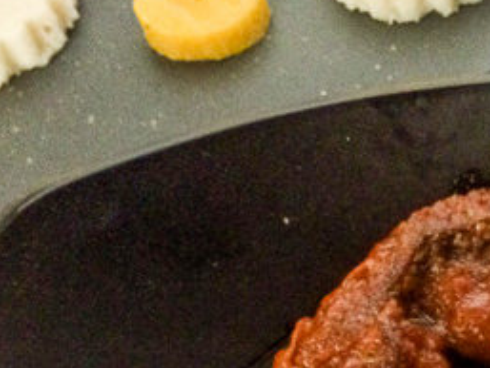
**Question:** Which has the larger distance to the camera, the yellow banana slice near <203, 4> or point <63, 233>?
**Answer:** yellow banana slice near <203, 4>

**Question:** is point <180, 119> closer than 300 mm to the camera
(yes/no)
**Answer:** No

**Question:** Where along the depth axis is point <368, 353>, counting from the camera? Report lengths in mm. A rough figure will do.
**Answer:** 346

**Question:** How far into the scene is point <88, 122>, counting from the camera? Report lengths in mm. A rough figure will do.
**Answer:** 456

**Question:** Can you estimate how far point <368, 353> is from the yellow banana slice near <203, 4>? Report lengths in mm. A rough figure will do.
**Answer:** 148

